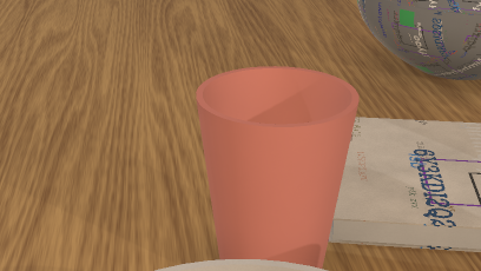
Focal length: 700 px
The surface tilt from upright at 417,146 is 90 deg.
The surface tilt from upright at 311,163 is 7 deg.
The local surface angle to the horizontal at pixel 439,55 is 49 deg.
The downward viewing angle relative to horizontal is 25 deg.
